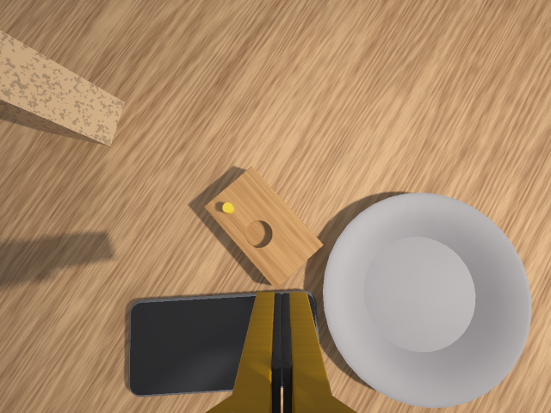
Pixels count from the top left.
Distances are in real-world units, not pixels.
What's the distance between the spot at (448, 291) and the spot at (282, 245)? 14.9 centimeters.
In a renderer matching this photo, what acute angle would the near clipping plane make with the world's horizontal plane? 8 degrees.
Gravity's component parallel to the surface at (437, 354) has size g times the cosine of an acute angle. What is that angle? 67 degrees.
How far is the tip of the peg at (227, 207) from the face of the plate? 0.9 centimeters.
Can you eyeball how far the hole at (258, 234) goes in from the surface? 0.8 centimeters.
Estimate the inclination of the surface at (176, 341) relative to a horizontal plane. 0 degrees.
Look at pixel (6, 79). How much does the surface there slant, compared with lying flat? 60 degrees.
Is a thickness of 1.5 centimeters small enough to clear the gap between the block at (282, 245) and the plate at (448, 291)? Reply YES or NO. NO.
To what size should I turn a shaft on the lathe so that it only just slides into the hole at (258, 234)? 2.3 centimeters.
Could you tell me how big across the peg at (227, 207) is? 0.8 centimeters.
